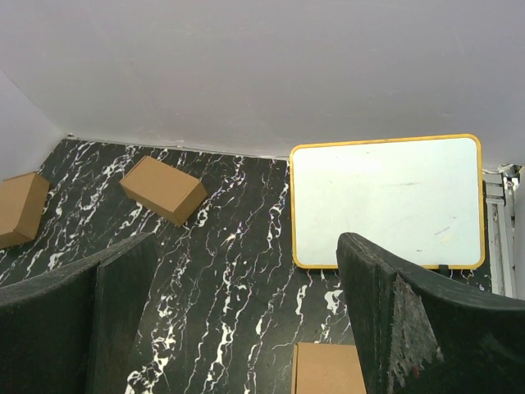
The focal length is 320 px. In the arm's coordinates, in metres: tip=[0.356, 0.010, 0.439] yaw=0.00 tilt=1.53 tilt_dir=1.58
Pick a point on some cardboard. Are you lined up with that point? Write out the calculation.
Cardboard: pixel (325, 368)
Where the gripper would land, going straight down: (313, 373)
Gap right in the image ~ 0.017 m
Gap up in the image ~ 0.005 m
Image right, in the arm's axes = (cos(yaw), sin(yaw)) = (cos(0.00), sin(0.00)) = (1.000, 0.000)
Image up, in the arm's axes = (-sin(yaw), cos(yaw)) = (0.000, 1.000)
Move = gap right * image right + gap up * image up = 0.017 * (1.000, 0.000) + 0.005 * (0.000, 1.000) = (0.017, 0.005) m
New position = tip + move = (0.356, 0.010) + (0.017, 0.005) = (0.373, 0.015) m
Length of the move = sqrt(0.017**2 + 0.005**2) = 0.018 m
Lined up (within 0.02 m)? 0.018 < 0.02, so yes
